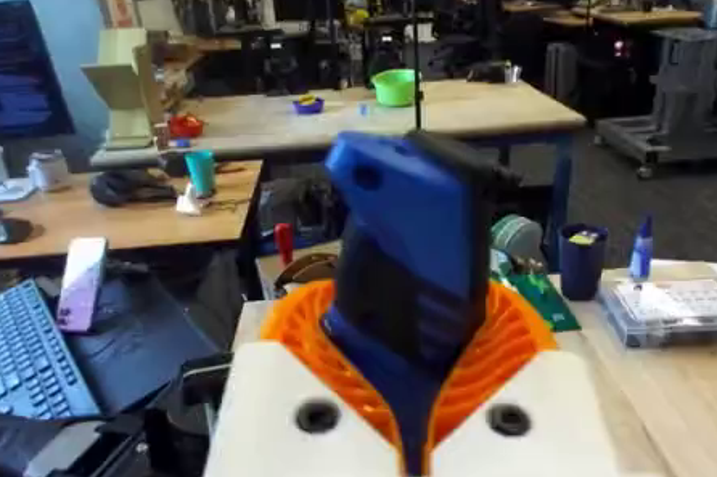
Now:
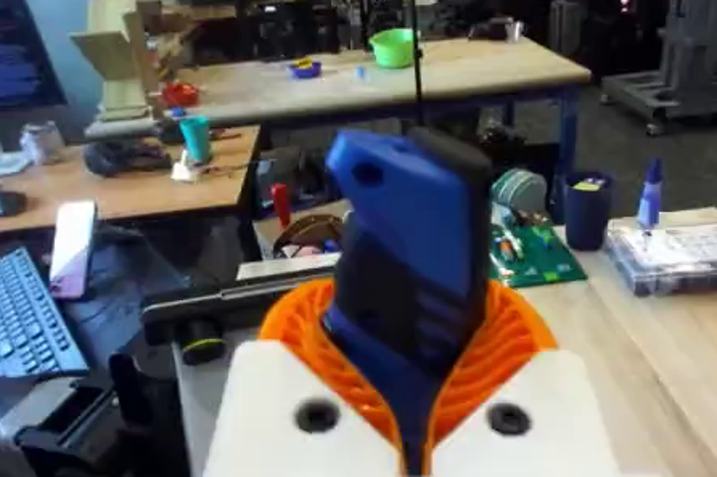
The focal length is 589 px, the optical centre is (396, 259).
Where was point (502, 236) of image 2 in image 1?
[499, 284]
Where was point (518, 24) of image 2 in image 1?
[516, 69]
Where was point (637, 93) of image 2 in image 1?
[629, 137]
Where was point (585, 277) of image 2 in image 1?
[579, 327]
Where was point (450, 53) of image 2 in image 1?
[450, 94]
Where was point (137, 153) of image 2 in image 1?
[142, 184]
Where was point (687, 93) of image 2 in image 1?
[678, 139]
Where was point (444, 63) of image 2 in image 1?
[443, 103]
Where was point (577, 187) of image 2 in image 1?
[572, 239]
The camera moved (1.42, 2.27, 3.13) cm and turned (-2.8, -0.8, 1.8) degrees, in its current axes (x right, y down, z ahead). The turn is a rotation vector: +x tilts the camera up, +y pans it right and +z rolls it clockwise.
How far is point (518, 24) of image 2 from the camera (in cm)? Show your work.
Same point in image 1: (516, 69)
Lens distortion: small
Without the rotation = (516, 69) rotated by (2.8, 0.8, -1.8) degrees = (520, 32)
Disparity in y = 32 - 24 = 8 px, too small to triangulate
Depth ≈ 294.8 cm
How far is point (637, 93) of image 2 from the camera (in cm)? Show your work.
Same point in image 1: (629, 137)
Lens distortion: small
Without the rotation = (629, 137) rotated by (2.8, 0.8, -1.8) degrees = (637, 98)
Disparity in y = 98 - 93 = 5 px, too small to triangulate
Depth ≈ 390.2 cm
